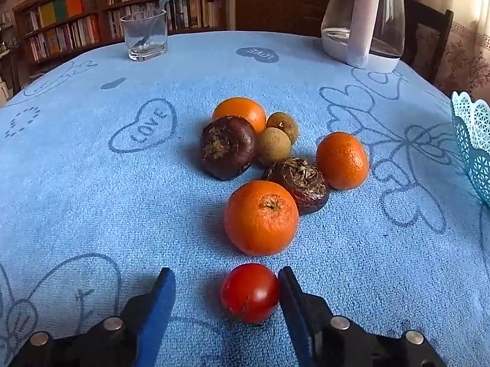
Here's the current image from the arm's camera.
Query: If this photo were converted to a disparity image with closer points shown lighter, which would be lighter, the large orange @ (260, 212) or the white handle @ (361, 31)? Answer in JSON.
Result: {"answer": "the large orange"}
Query: Assuming grippers parked at each side edge of the image and the closer one picks things up, will the right gripper pick up the white handle? Answer in JSON.
Result: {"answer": "yes"}
Query: From the camera's spot, on which side of the white handle should I tell someone to look for the large orange @ (260, 212), left or right? Answer in JSON.
Result: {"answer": "left"}
Query: With pixel rows counted downward from the top edge, which has the larger row number, the white handle or the large orange @ (260, 212)? Answer in JSON.
Result: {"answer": "the large orange"}
